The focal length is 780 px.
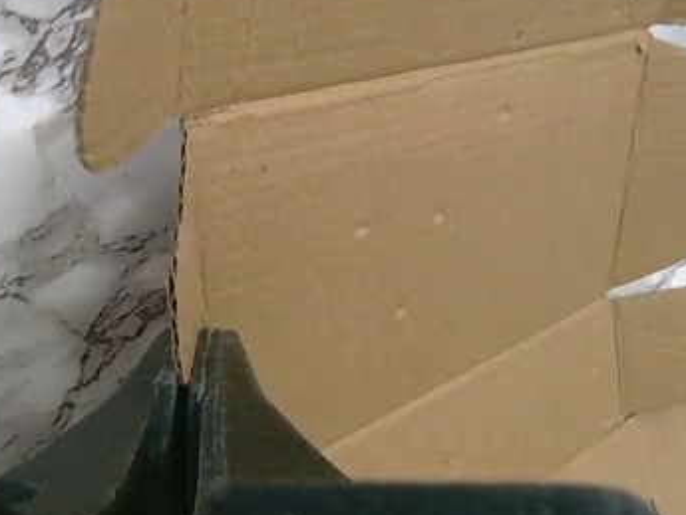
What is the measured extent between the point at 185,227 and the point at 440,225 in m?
0.08

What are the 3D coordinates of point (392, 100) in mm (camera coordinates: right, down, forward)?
(11, -36, 181)

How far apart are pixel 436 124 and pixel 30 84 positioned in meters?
0.10

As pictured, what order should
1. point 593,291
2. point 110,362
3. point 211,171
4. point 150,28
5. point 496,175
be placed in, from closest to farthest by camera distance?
1. point 150,28
2. point 211,171
3. point 110,362
4. point 496,175
5. point 593,291

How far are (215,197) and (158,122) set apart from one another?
21 millimetres

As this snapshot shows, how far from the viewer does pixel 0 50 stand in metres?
0.19

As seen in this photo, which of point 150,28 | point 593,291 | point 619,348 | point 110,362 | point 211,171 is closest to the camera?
point 150,28

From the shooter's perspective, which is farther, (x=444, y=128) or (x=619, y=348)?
(x=619, y=348)

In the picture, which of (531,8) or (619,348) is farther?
(619,348)

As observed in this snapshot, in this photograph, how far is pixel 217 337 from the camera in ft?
0.45

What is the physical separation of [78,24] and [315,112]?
7.9 cm

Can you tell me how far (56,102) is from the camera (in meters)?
0.19

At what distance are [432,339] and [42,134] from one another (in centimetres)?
11.5

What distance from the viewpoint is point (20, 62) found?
18.8cm

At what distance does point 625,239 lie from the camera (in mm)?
265

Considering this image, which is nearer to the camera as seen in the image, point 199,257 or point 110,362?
point 199,257

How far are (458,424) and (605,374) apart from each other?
77 mm

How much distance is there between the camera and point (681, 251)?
0.28m

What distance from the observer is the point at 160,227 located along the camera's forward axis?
7.99 inches

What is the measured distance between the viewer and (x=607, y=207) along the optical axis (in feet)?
0.83

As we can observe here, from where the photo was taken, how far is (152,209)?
0.20m

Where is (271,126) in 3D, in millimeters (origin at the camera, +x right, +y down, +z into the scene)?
(-15, -27, 160)

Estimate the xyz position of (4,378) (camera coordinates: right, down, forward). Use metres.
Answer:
(-0.077, 0.028, 0.170)
